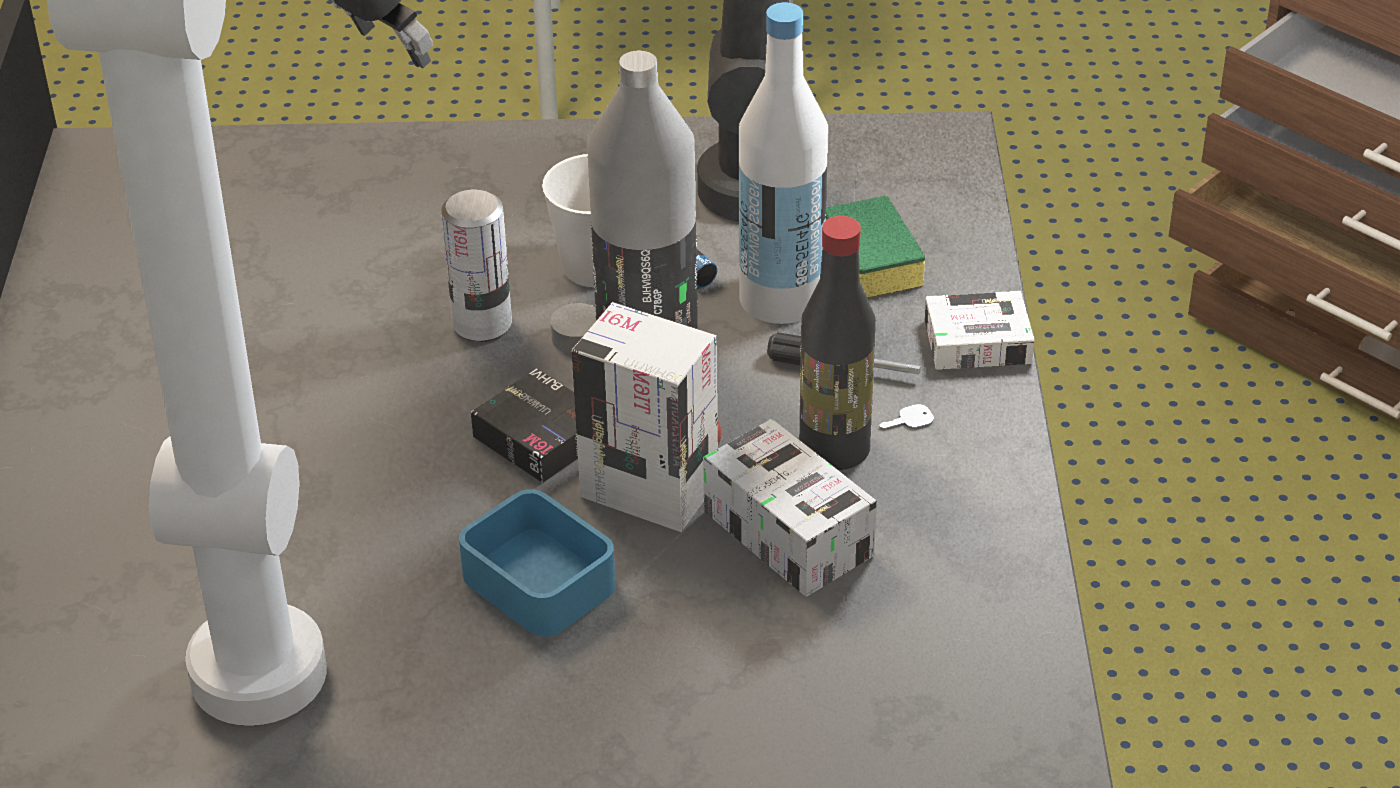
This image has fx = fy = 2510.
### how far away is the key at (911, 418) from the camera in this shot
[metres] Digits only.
2.13

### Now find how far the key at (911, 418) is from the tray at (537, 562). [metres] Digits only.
0.35

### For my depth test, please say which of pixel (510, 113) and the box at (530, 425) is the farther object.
pixel (510, 113)

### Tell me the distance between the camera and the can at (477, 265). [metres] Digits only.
2.16

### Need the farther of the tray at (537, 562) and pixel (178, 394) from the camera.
tray at (537, 562)

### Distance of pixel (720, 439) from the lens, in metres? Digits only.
2.10

